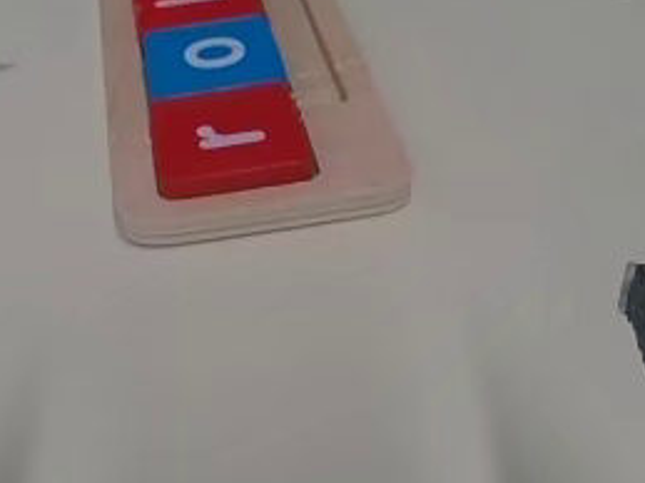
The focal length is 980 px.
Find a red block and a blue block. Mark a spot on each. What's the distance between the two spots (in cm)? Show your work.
Red block: pixel (230, 143), depth: about 21.5 cm
Blue block: pixel (230, 56), depth: about 23.9 cm
Difference in the image plane: about 2.3 cm
Depth difference = 23.9 - 21.5 = 2.4 cm
Straight-line distance = sqrt(difference in the image plane^2 + depth difference^2) = sqrt(2.3^2 + 2.4^2) = 3.3 cm
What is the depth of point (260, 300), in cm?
18.9
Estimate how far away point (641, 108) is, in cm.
22.1
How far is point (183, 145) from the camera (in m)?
0.22
